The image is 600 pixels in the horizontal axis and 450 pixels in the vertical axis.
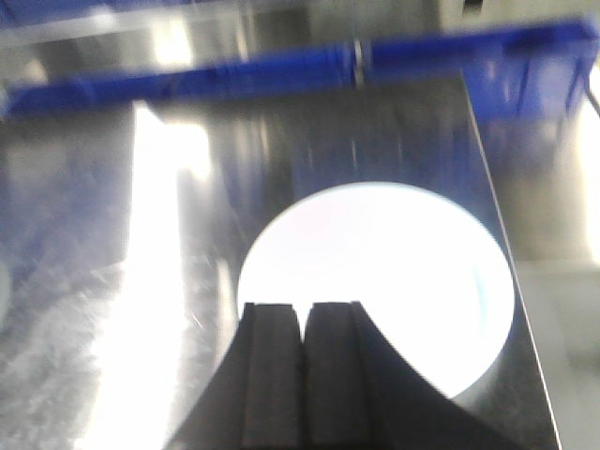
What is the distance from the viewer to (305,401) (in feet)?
0.254

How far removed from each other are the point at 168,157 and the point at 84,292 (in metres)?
0.171

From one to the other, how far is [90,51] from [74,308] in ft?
1.013

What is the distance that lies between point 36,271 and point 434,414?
1.361 ft

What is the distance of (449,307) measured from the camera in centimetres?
31.5

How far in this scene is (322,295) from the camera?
0.336 metres

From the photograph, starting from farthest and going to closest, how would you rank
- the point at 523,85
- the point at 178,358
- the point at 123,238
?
the point at 523,85
the point at 123,238
the point at 178,358

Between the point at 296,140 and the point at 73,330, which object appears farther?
the point at 296,140

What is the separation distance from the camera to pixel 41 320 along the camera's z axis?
36.8 cm

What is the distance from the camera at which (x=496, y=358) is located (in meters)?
0.290

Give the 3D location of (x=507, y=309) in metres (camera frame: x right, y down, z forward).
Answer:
(0.131, 0.063, 0.292)

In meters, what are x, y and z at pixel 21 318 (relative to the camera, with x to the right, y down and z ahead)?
(-0.219, 0.086, 0.370)

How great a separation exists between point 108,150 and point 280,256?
27.4 cm

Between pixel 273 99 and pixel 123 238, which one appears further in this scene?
pixel 273 99

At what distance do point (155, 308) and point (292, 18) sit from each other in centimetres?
31.8

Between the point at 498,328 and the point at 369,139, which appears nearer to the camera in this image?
the point at 498,328

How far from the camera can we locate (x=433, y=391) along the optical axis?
3.11 inches

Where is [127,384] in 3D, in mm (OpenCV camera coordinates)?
(-116, 120, 319)

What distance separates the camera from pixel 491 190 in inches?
15.05

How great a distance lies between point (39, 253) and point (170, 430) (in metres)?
0.220

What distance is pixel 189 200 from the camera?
0.440 m

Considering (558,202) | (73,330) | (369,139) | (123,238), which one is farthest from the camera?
(558,202)

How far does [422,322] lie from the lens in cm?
31.1
